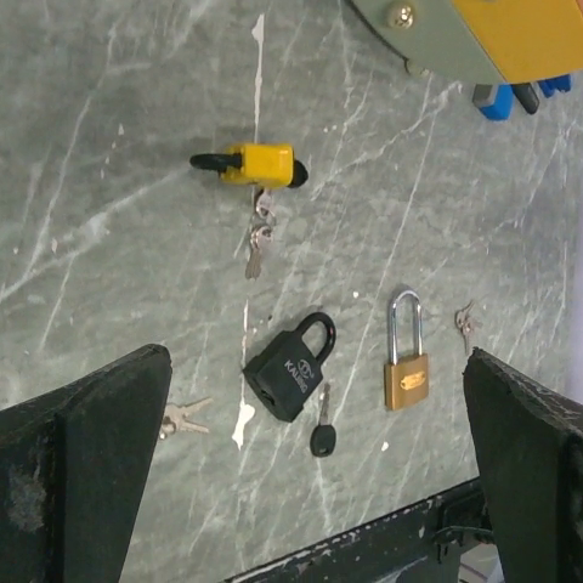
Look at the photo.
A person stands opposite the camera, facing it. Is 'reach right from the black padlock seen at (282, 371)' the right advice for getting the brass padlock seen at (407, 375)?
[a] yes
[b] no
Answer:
b
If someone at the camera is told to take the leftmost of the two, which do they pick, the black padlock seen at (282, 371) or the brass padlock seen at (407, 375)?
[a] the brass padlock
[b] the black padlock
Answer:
b
